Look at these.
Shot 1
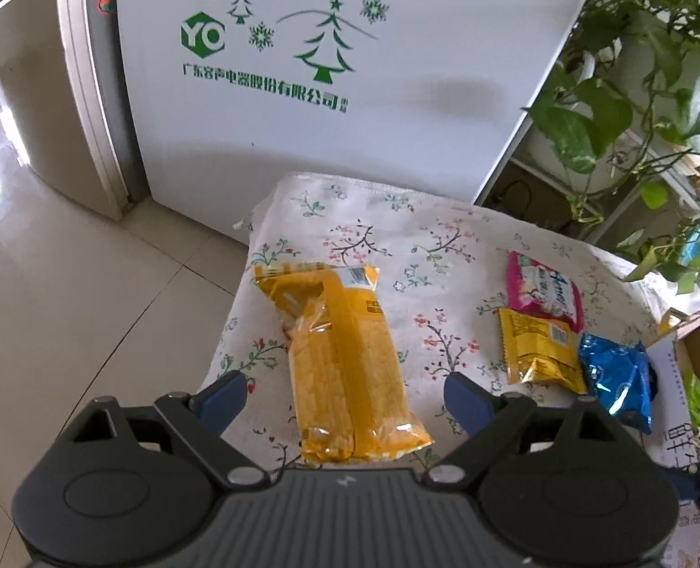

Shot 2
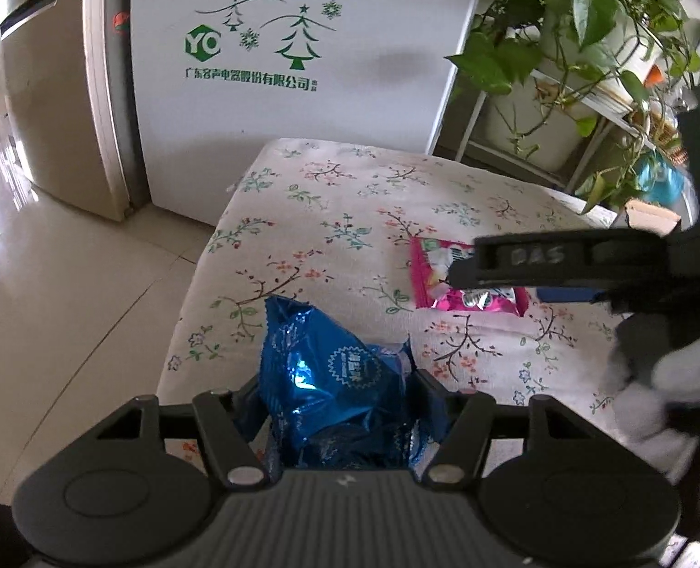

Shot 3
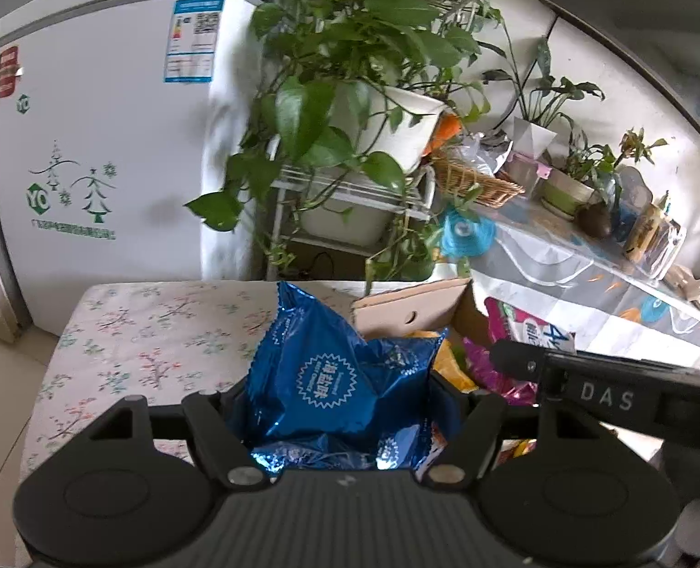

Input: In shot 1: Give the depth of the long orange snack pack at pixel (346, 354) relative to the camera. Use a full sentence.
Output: The camera sees the long orange snack pack at pixel (346, 354) at a depth of 17.0 cm.
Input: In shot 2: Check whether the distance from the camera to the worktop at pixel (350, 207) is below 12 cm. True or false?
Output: False.
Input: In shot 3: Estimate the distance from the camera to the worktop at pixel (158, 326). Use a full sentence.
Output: The camera sees the worktop at pixel (158, 326) at a depth of 37.5 cm.
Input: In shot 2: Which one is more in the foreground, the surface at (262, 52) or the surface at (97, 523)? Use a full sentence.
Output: Checking the surface at (262, 52) against the surface at (97, 523), the one with less depth is the surface at (97, 523).
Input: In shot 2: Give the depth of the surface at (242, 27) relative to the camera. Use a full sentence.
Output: The z-distance from the camera to the surface at (242, 27) is 33.6 cm.
